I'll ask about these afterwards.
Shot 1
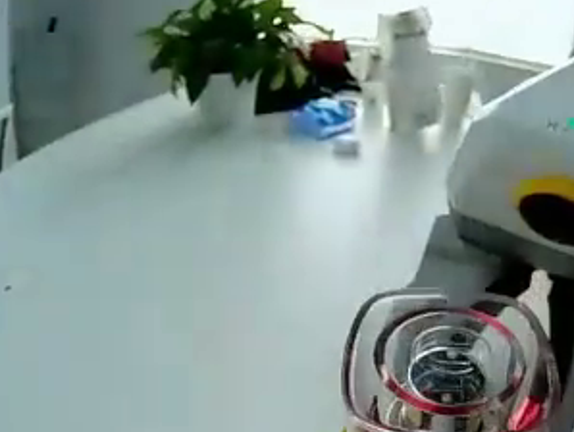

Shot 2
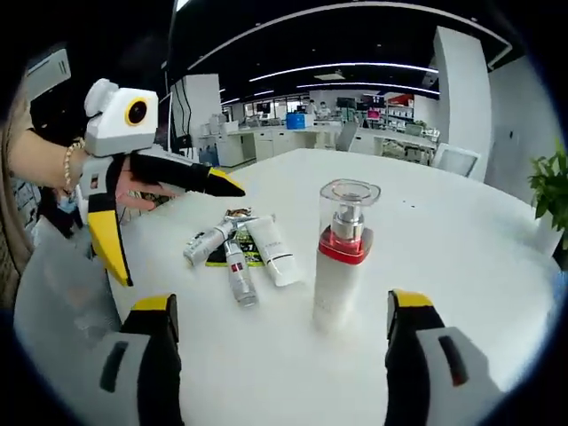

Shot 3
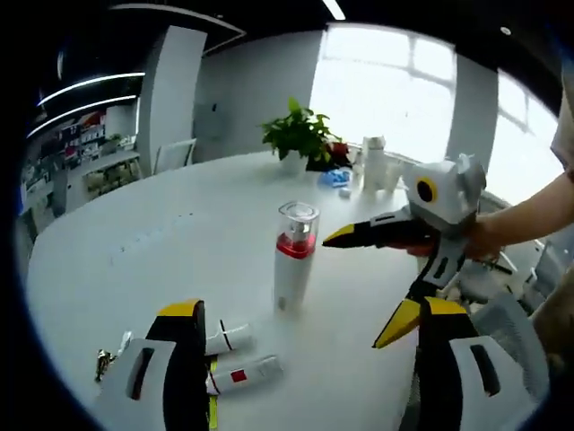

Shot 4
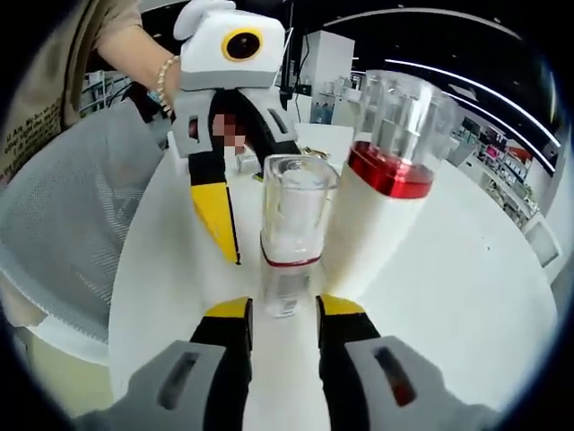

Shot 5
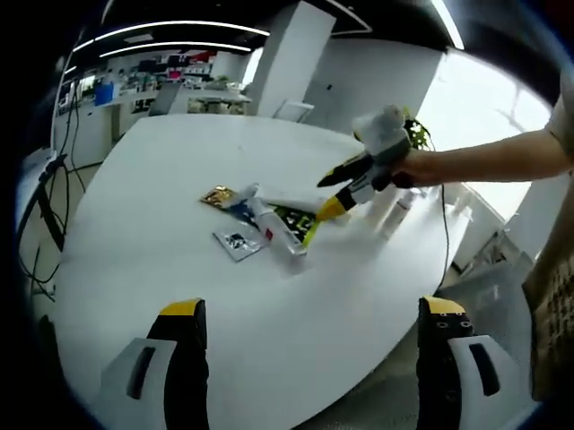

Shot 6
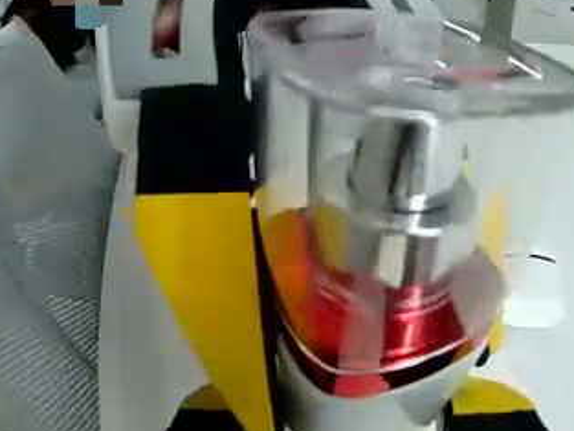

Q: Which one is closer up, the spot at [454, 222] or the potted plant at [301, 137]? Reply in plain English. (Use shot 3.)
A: The closer one is the spot at [454, 222].
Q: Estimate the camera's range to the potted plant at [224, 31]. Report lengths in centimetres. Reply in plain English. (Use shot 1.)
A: Depth: 80.2 cm.
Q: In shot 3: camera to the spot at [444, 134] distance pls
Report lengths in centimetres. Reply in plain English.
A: That's 157.6 cm.
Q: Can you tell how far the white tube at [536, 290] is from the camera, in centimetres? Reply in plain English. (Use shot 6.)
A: 17.2 cm or so.
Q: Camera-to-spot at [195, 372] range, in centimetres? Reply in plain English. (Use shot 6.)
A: The depth is 19.1 cm.
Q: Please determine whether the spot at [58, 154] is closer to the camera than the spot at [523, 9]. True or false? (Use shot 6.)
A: true
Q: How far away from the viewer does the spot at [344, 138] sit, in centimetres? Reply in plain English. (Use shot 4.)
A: Approximately 56.8 cm.
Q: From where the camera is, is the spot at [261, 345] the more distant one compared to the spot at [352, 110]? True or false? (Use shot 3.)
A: false
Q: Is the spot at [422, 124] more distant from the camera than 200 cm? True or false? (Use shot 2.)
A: true
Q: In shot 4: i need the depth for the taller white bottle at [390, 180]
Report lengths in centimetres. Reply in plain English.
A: 6.5 cm.
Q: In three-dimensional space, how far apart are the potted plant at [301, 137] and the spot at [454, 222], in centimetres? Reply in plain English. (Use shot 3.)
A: Roughly 82.8 cm in a straight line.
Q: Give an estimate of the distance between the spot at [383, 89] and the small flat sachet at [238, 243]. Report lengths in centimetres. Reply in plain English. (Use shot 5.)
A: It comes to 295.6 cm.
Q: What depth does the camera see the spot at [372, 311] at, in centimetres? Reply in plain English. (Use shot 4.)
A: About 14.3 cm.
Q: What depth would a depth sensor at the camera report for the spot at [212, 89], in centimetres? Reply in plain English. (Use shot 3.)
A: Approximately 234.8 cm.
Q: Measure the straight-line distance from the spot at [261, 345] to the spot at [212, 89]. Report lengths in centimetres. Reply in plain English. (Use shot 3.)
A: About 355.3 cm.
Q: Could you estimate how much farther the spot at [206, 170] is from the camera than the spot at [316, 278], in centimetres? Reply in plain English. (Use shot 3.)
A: 54.3 cm more distance.
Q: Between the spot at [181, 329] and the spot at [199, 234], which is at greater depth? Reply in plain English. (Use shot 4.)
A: It would be the spot at [199, 234].
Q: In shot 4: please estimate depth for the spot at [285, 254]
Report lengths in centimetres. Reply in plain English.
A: Its depth is about 8.0 cm.
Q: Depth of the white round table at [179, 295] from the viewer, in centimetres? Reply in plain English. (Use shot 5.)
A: Close to 16.4 cm.
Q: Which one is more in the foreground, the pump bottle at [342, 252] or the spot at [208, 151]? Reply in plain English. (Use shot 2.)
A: Closer: the pump bottle at [342, 252]
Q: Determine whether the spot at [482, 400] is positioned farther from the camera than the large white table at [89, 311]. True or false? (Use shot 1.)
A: false
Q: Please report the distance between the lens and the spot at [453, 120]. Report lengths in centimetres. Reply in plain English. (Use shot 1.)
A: About 88.5 cm.
